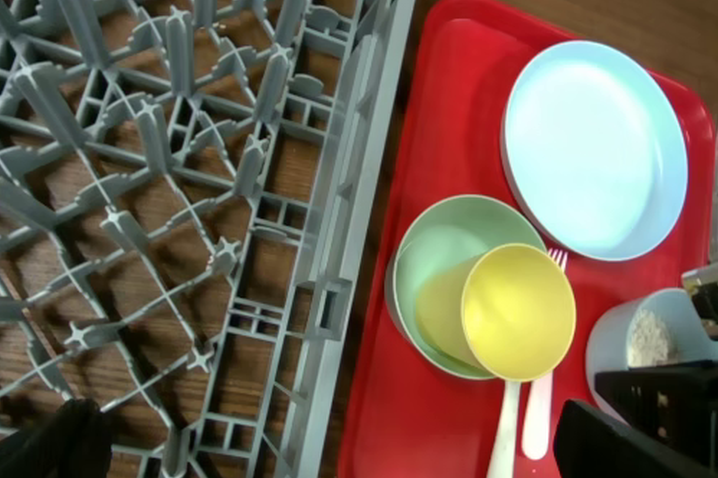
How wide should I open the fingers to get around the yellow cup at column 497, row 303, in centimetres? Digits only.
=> 8.4
